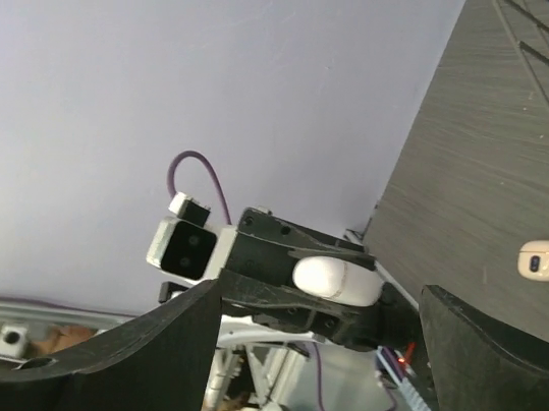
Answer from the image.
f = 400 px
1. Confirm or deny: the white rounded form at pixel (337,280) is wider than 11 mm. Answer in JSON.
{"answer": true}
